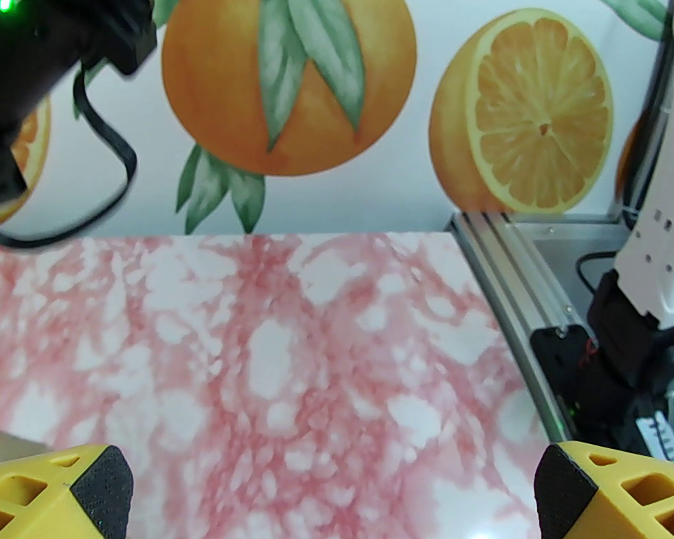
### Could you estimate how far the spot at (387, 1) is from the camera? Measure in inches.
Its depth is about 16.5 inches.

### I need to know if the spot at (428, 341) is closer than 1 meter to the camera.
Yes.

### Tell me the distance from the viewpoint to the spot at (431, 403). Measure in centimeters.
Roughly 37.4 centimeters from the viewpoint.

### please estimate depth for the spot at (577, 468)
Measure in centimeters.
Roughly 7.8 centimeters from the viewpoint.

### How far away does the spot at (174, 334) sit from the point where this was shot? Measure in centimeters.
The depth is 40.4 centimeters.

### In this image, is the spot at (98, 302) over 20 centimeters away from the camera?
Yes.

